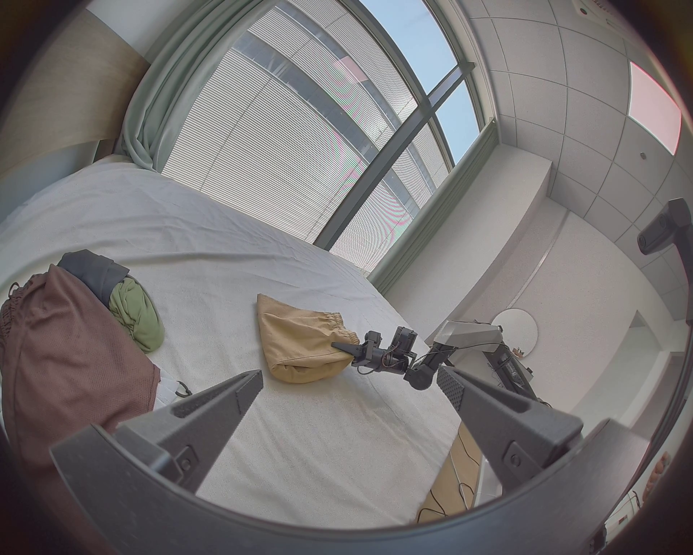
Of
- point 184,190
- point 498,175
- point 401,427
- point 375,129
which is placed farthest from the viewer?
point 498,175

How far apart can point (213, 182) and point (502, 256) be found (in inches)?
111.59

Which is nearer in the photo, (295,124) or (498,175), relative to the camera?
(295,124)

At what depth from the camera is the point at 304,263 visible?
0.989 m

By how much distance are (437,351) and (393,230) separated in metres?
1.742

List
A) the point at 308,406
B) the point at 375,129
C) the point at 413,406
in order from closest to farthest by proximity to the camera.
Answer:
the point at 308,406, the point at 413,406, the point at 375,129

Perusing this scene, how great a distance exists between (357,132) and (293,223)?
87.0 centimetres

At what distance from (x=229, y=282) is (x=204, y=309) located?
0.136 metres

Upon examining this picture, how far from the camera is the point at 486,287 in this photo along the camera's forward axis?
84.15 inches

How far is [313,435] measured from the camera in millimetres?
281

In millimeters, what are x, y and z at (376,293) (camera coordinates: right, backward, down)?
(252, -1483, 127)

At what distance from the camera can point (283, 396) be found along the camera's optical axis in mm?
317

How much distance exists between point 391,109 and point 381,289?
1.872 meters

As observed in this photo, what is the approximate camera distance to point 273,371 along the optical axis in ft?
1.060

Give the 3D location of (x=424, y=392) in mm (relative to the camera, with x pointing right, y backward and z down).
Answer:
(308, -628, 450)

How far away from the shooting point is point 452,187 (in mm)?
1850

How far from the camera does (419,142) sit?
4.980 ft

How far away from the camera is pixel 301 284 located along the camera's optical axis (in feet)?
2.521

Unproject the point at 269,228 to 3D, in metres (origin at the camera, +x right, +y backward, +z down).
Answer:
(-0.483, -1.123, -0.315)

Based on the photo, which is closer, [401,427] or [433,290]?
[401,427]

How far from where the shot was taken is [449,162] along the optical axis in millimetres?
1876

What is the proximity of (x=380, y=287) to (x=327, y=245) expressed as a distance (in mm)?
939

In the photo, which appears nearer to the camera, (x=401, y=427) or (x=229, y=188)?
(x=401, y=427)
